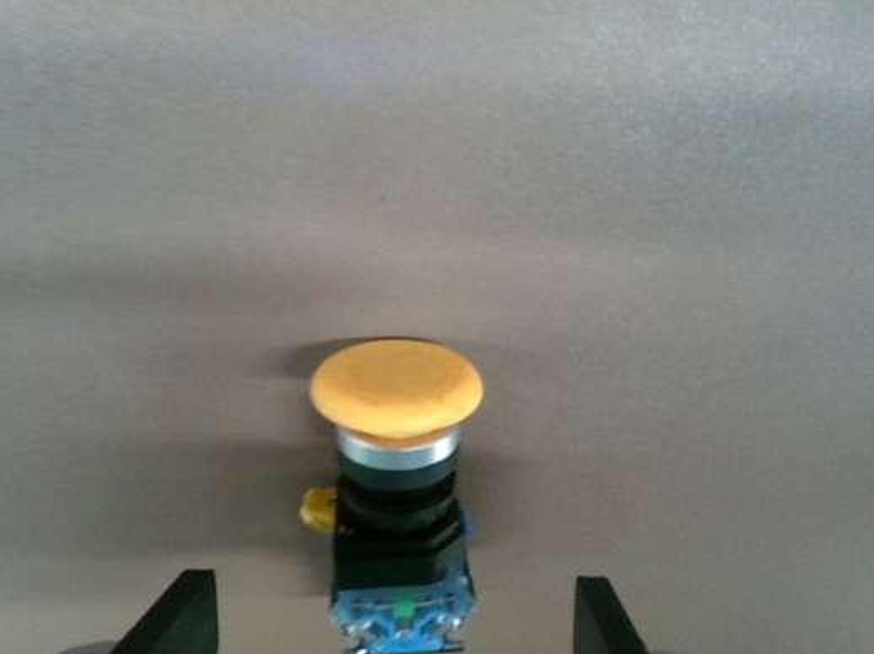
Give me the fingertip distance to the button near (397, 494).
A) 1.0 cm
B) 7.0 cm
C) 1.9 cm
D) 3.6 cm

D

